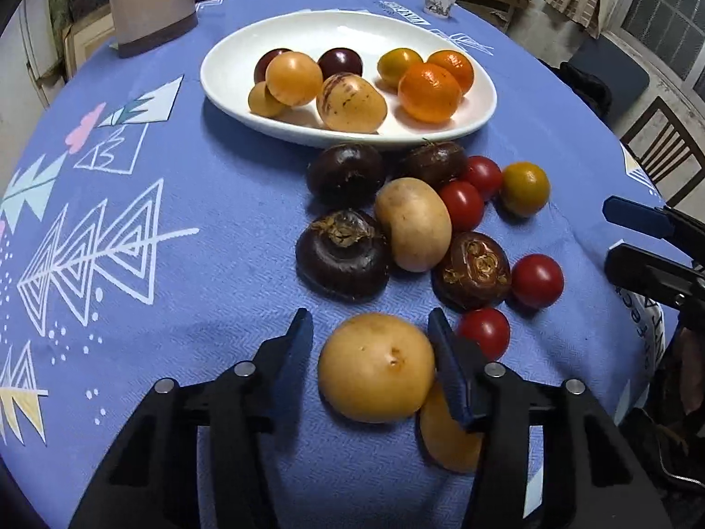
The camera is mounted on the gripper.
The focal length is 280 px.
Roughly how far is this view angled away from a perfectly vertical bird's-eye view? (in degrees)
~25 deg.

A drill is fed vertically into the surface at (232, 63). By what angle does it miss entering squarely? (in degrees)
~44 deg.

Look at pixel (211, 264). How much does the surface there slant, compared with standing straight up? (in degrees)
~90 deg.

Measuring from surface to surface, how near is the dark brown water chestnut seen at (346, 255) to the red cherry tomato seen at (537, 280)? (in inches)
~2.7 inches.

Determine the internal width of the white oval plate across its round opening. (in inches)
~9.8 inches.

